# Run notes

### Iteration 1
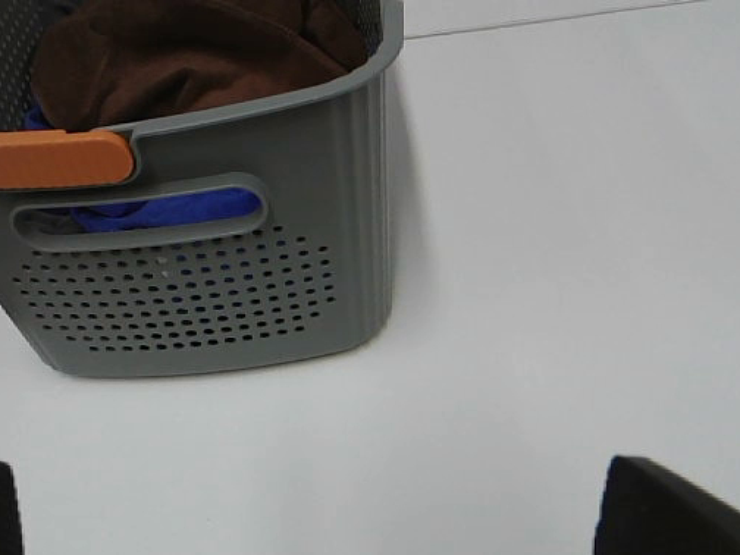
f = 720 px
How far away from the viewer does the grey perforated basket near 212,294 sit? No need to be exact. It's 0.40 meters away.
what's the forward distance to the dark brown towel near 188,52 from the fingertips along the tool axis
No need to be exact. That'd be 0.42 meters.

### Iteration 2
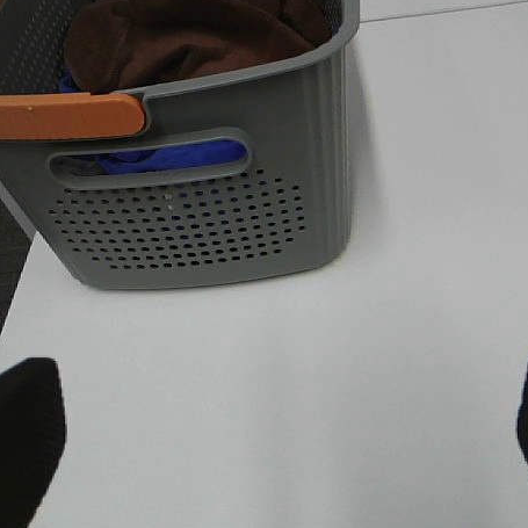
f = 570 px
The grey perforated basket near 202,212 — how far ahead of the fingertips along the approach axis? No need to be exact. Around 0.26 meters forward.
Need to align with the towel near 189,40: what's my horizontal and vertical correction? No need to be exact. The offset is 0.08 meters left and 0.06 meters up.
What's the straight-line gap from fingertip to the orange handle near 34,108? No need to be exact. roughly 0.25 meters

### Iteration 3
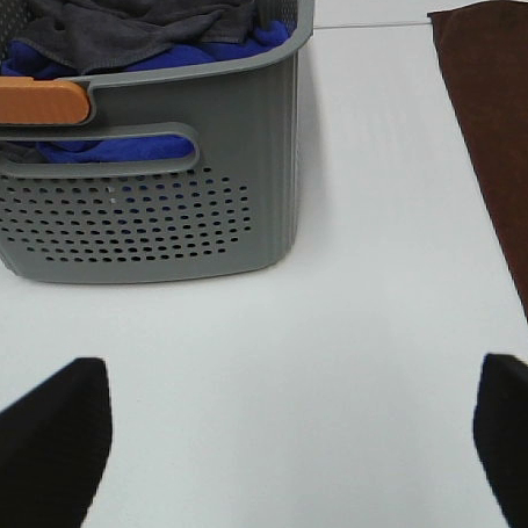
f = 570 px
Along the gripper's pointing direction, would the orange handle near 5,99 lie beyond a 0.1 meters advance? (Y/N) Y
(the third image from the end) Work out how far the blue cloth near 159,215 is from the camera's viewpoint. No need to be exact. That's 0.35 meters.
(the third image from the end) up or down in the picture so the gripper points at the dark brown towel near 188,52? Shift up, then it points at the dark brown towel near 188,52.
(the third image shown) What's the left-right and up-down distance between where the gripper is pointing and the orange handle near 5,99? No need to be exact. Shift it 0.14 meters left and 0.04 meters up.
